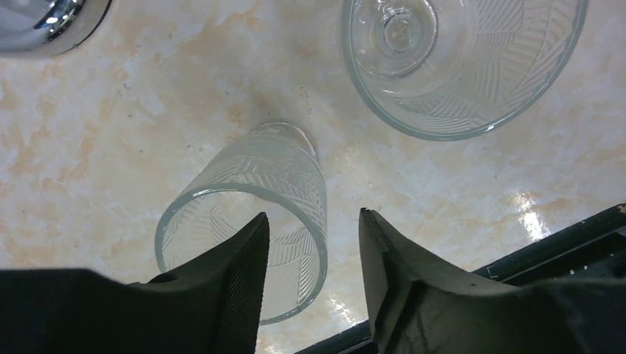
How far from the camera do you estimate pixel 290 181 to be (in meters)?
0.13

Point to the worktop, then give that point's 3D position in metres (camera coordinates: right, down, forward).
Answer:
[110,147], at (-0.149, -0.021, 0.227)

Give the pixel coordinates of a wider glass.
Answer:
(461, 59)

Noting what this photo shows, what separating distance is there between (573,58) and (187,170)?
0.27 metres

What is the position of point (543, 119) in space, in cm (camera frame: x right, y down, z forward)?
(15.0, -3.9, 21.0)

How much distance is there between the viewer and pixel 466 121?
0.21 meters

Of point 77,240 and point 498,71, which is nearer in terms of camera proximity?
point 498,71

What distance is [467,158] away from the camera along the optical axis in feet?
0.73

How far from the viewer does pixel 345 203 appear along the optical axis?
23.9 centimetres

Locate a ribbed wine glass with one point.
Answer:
(258, 177)

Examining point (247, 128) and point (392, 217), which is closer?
point (247, 128)

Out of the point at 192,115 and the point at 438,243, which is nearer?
the point at 192,115

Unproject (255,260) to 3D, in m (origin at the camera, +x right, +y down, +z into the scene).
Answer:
(-0.021, 0.028, 0.106)

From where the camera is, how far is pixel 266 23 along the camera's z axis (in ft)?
0.63

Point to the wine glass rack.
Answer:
[43,22]

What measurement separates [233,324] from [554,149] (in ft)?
0.78

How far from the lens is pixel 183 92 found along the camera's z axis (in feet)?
0.69

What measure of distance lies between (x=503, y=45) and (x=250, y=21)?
15.5cm

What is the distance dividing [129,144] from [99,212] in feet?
0.22

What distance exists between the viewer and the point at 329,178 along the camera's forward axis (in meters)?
0.23

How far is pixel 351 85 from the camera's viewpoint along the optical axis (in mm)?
206
